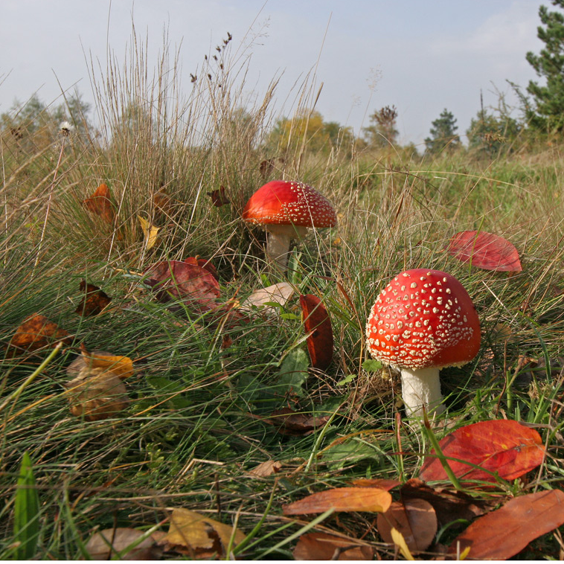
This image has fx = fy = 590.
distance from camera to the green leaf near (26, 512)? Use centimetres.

The camera is 31.6 cm from the green leaf near (26, 512).

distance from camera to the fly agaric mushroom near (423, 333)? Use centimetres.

The camera is 43.7 cm from the fly agaric mushroom near (423, 333).

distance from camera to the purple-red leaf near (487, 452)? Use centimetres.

The camera is 39.6 cm from the purple-red leaf near (487, 452).

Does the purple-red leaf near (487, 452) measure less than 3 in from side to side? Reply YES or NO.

YES.

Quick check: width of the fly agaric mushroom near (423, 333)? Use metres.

0.087 m wide.

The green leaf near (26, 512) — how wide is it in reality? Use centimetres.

Roughly 1.3 cm.

